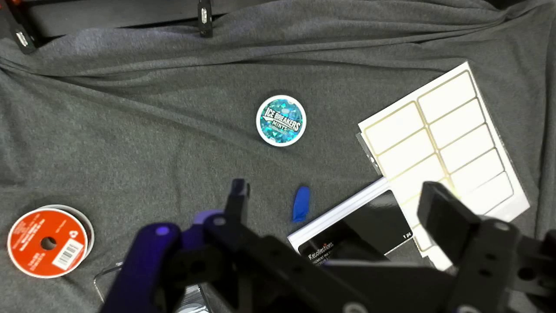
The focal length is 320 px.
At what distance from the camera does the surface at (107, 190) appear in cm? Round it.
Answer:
47
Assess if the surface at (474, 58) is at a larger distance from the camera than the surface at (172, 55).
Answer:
Yep
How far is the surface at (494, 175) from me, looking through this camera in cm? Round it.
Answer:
57
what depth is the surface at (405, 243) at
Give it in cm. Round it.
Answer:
55
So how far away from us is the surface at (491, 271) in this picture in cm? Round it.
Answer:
9
